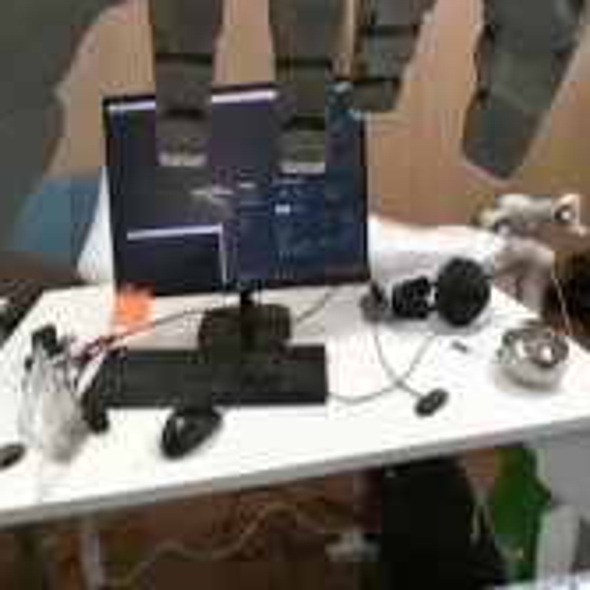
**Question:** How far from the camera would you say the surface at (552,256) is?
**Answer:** The surface at (552,256) sits about 278.8 centimeters away.

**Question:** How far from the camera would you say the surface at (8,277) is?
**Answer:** The surface at (8,277) sits about 200.7 centimeters away.

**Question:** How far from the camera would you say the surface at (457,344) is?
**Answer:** The surface at (457,344) sits about 100.3 centimeters away.

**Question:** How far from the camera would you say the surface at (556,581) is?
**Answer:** The surface at (556,581) sits about 47.0 centimeters away.

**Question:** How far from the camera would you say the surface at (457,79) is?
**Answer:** The surface at (457,79) sits about 268.6 centimeters away.

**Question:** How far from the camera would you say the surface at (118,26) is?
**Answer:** The surface at (118,26) sits about 240.4 centimeters away.

